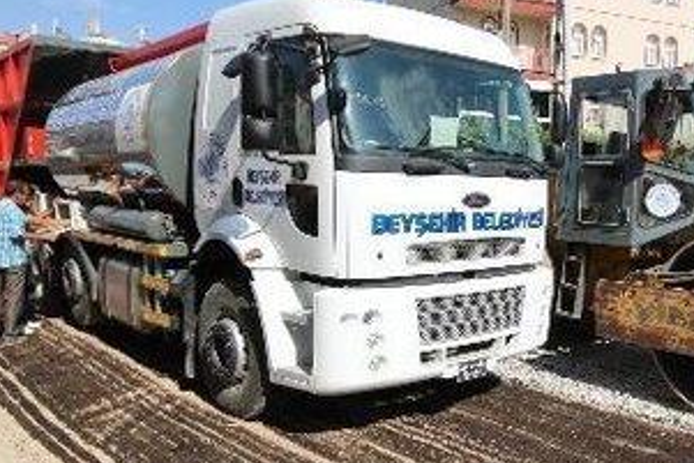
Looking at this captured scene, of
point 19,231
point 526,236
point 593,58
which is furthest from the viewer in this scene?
point 593,58

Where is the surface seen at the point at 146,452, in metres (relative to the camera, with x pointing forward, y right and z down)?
(5.72, -1.35, 1.54)

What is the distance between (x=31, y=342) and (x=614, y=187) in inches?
265

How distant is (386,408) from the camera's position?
650 centimetres

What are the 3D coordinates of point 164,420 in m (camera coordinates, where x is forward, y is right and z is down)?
(6.43, -1.38, 1.48)

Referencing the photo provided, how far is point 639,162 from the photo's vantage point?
21.5ft

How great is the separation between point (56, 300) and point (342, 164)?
23.0ft

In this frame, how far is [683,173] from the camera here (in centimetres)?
656

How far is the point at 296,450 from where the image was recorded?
5.60m

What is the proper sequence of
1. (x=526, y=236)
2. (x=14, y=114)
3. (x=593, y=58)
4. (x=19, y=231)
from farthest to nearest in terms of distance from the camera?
(x=593, y=58), (x=14, y=114), (x=19, y=231), (x=526, y=236)

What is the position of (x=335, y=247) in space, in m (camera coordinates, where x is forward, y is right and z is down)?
(5.28, -0.05, 0.11)

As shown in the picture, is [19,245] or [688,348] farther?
[19,245]

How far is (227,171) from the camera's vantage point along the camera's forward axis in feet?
21.4

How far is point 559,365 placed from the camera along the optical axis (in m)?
7.76

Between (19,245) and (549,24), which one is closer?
(19,245)

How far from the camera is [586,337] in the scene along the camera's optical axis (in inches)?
346

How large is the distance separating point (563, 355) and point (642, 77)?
10.2 ft

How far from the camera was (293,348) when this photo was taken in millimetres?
5757

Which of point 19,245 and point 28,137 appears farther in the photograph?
point 28,137

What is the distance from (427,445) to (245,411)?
153cm

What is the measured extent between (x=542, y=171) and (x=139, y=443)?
146 inches

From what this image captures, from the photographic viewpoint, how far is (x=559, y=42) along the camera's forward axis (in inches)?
671

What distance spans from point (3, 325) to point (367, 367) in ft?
20.1
